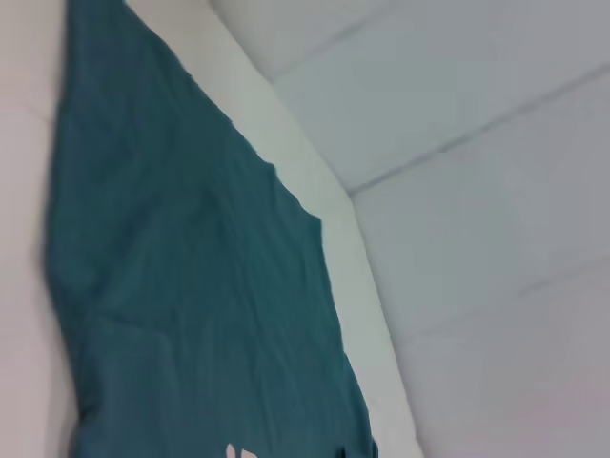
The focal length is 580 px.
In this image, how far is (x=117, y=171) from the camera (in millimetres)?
457

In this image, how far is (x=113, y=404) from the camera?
32.9 cm

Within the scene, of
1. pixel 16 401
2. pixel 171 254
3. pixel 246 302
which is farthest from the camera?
pixel 246 302

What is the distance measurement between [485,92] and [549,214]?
278mm

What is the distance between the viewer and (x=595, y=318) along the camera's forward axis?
0.943 meters

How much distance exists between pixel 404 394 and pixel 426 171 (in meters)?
0.481

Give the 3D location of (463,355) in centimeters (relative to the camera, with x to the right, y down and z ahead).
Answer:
(29.0, 21.6, 102.9)

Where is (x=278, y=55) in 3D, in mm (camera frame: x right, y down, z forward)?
(-36, -317, 1046)

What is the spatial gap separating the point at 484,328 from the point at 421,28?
1.790 feet

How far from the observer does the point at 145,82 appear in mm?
572

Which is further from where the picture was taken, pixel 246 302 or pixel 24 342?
pixel 246 302

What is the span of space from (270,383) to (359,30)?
2.322ft

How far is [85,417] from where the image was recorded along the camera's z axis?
0.310 metres

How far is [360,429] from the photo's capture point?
0.696 m

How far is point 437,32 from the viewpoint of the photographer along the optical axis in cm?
105.3

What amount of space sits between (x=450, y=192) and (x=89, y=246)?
93.7cm

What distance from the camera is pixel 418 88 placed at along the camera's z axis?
113.7cm

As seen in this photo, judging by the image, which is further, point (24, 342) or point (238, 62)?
point (238, 62)

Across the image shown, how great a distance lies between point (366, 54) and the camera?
3.500ft

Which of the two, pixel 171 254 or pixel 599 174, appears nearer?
pixel 171 254

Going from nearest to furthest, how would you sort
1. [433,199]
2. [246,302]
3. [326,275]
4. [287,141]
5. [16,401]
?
[16,401] < [246,302] < [326,275] < [287,141] < [433,199]

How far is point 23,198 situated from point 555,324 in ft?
2.866

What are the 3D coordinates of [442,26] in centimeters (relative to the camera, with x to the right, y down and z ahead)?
(25.7, -36.9, 104.5)
